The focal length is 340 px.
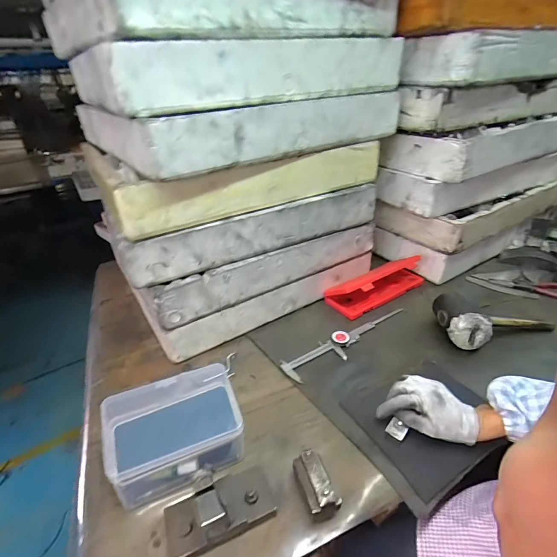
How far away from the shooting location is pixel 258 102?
0.55m

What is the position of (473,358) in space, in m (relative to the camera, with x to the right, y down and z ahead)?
(0.379, 0.156, 0.653)

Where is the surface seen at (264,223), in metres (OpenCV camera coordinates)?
(-0.027, -0.105, 0.644)

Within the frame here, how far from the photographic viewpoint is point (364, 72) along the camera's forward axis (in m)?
0.65

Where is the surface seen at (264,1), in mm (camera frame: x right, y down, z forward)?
(-21, -413, 498)

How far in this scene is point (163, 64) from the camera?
1.476 feet

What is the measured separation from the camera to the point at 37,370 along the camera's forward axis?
1.79 meters

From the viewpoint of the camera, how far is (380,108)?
2.310 feet

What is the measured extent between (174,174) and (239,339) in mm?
370

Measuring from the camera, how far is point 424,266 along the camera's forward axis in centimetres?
88.6

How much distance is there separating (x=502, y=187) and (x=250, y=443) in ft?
2.90

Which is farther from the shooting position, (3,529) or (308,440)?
(3,529)

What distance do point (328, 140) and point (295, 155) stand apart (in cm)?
8.6

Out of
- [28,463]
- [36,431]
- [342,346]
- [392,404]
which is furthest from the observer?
[36,431]

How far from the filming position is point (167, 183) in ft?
1.67

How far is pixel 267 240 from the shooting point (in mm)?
667

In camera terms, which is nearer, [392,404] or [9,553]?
[392,404]

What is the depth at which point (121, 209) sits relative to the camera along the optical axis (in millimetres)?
511

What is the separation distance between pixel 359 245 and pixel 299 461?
53.5 cm

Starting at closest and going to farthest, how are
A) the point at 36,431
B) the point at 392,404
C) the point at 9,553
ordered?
the point at 392,404, the point at 9,553, the point at 36,431

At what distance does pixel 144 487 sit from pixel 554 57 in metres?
1.18

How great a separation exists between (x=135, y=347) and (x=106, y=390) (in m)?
0.12

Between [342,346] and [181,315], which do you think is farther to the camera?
[342,346]
